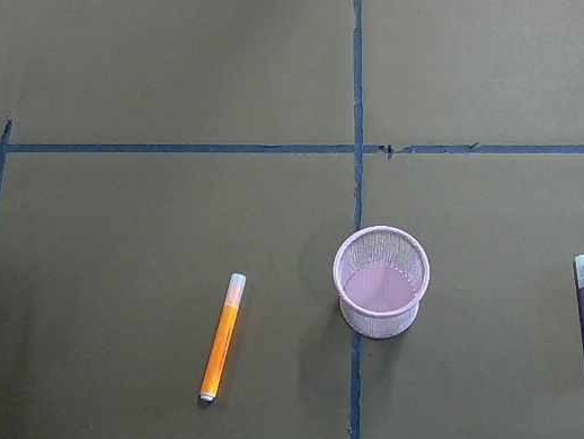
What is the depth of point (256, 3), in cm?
97.0
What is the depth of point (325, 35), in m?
0.95
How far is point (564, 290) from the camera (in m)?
0.84
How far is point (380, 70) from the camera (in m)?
0.94
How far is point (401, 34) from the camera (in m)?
0.95
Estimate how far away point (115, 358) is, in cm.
81.4
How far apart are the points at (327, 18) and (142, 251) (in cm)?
36.0
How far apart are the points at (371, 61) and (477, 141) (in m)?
0.16
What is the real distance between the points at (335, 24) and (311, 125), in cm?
14.3
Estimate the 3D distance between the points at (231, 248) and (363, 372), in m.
0.20
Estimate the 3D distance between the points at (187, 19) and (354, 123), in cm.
24.8
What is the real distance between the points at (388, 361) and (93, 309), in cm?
31.5
